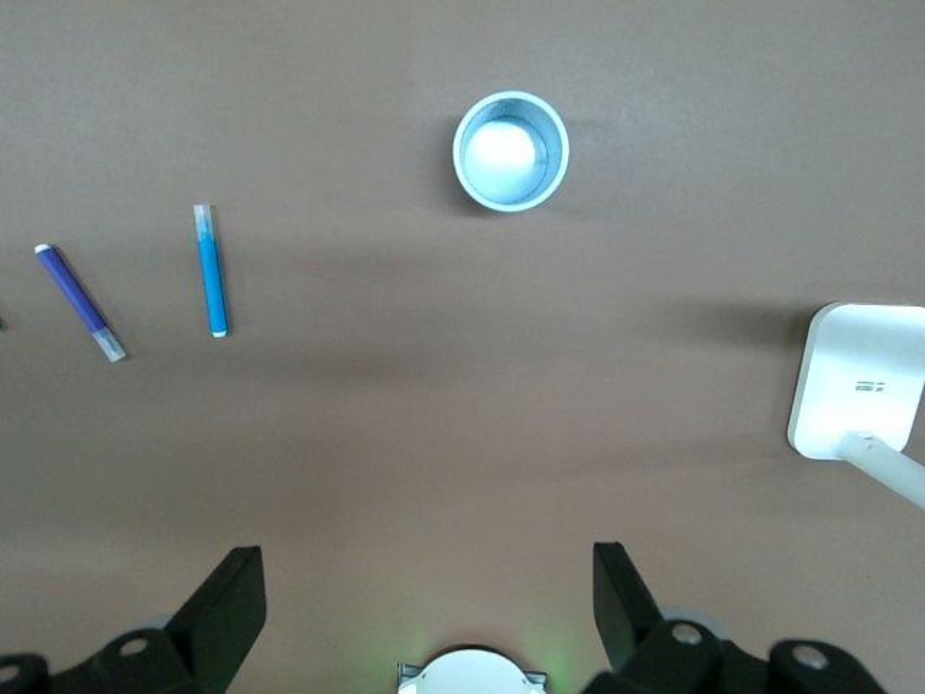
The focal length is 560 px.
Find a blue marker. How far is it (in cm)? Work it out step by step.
Location: (200, 210)
Edges: (201, 204), (220, 335)
Size in the image = sqrt((220 - 201)^2 + (335 - 204)^2) = 132 px
True size ≈ 13.1 cm
Distance = focal length * true size / size in the image = 560 * 13.1 / 132 = 55.6 cm
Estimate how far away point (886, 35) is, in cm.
48.7
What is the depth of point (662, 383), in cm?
58.5
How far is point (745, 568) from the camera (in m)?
0.648
